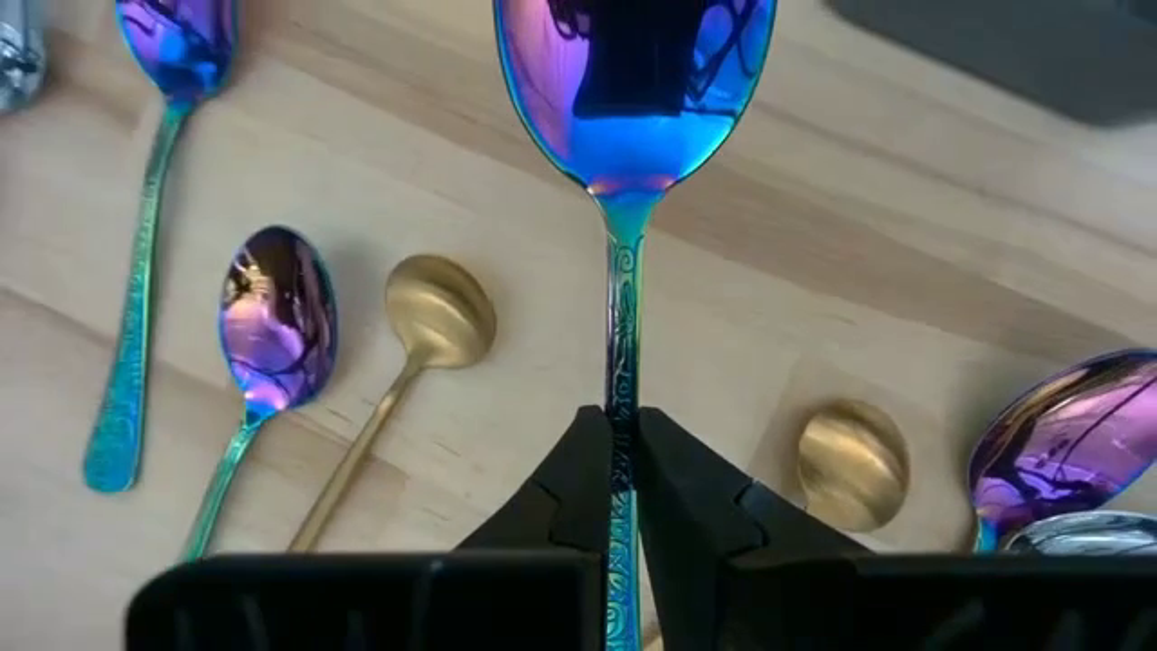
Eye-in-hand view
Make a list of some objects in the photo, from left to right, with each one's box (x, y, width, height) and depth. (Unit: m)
1. gold spoon: [289, 255, 208, 297]; 0.180 m
2. gold spoon: [797, 400, 112, 132]; 0.187 m
3. dark gray object: [828, 0, 329, 127]; 0.180 m

